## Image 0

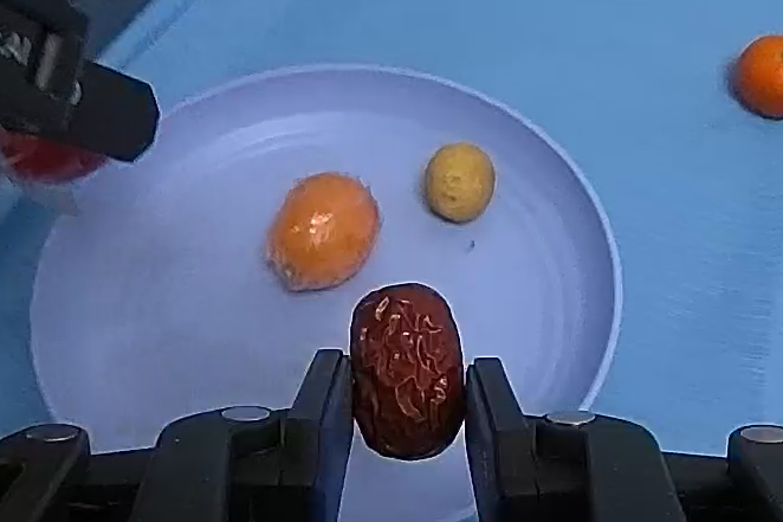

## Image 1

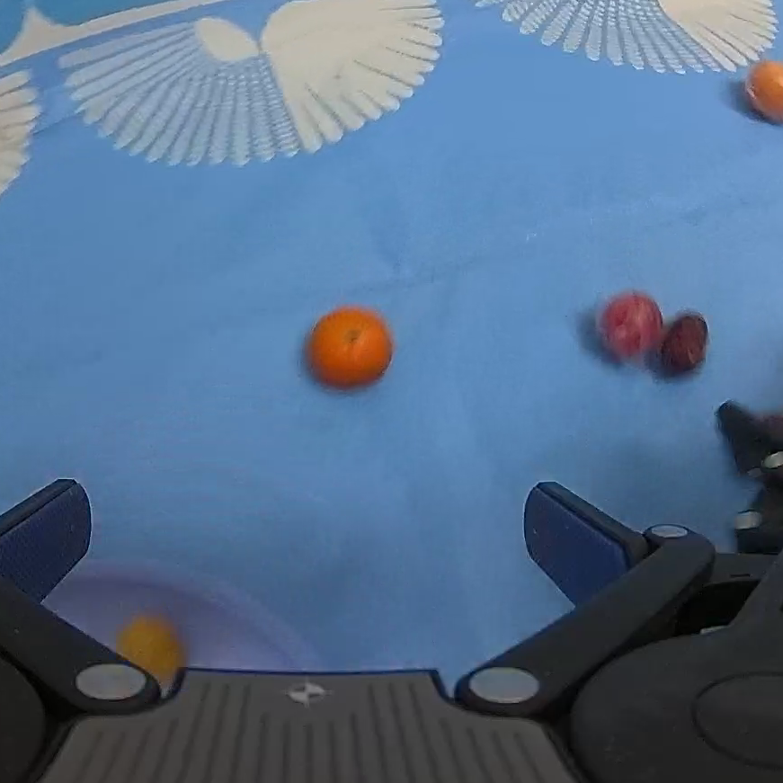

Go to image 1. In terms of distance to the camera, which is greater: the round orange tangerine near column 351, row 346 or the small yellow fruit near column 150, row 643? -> The round orange tangerine
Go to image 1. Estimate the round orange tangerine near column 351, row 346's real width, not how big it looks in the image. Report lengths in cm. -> 4.2 centimeters
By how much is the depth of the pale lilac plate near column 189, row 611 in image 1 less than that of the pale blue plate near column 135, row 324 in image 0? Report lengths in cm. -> 6.1 centimeters
